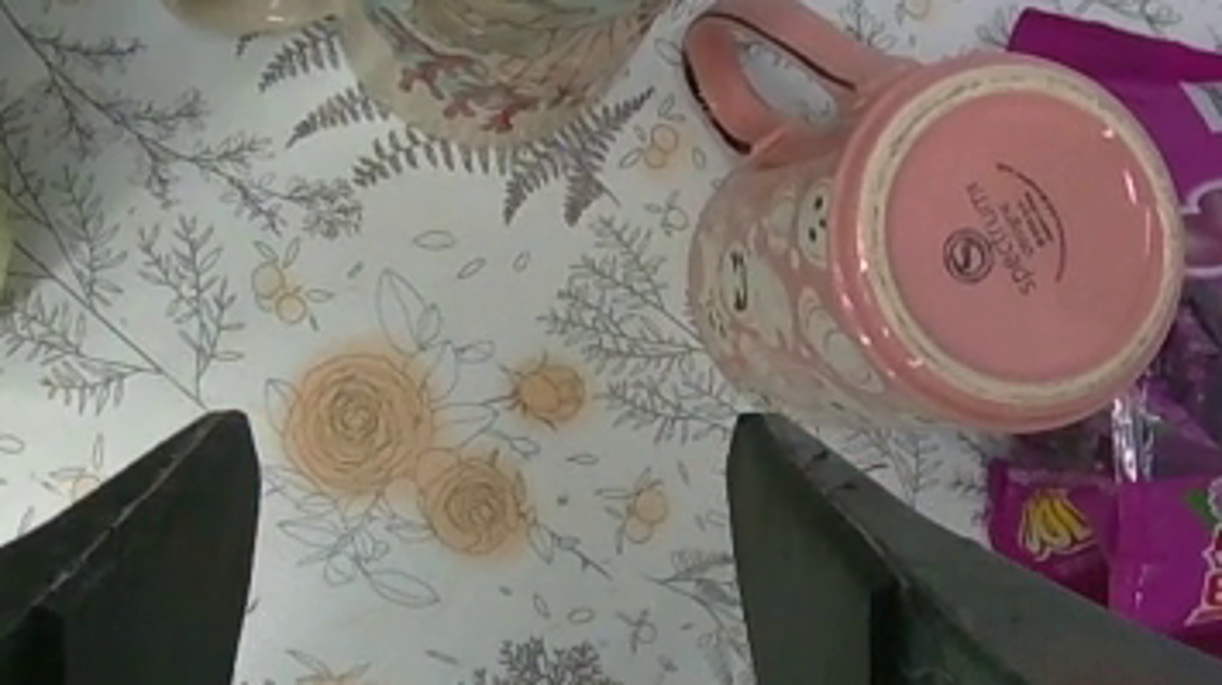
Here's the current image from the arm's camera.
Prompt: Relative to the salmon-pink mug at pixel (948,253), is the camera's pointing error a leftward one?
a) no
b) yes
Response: b)

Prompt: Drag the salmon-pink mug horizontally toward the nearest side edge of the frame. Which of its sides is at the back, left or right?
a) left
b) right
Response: a)

